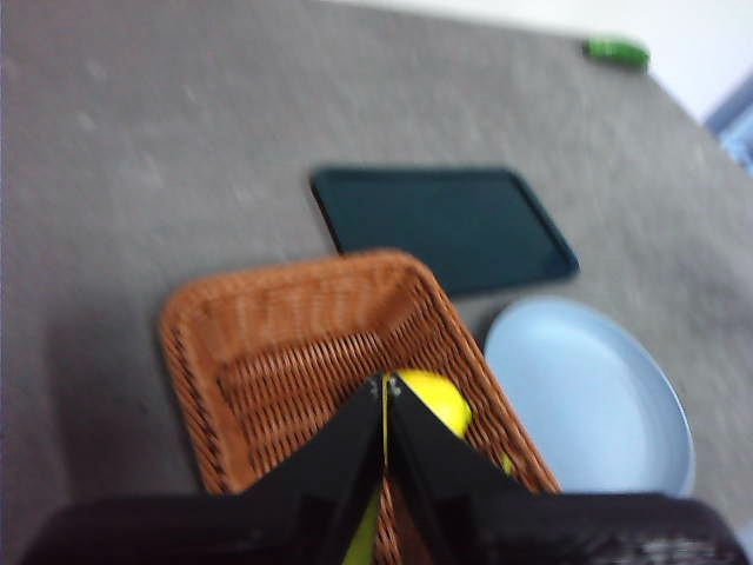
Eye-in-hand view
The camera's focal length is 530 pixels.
**Give a pixel on the basket, and its distance along the optical axis in inches. Not visible? Then just say "absent".**
(284, 341), 15.2 in

**Locate a black tray with one point. Not visible? Then just say "absent".**
(452, 225)

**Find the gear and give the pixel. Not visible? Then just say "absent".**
absent

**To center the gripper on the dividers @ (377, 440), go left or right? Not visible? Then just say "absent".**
absent

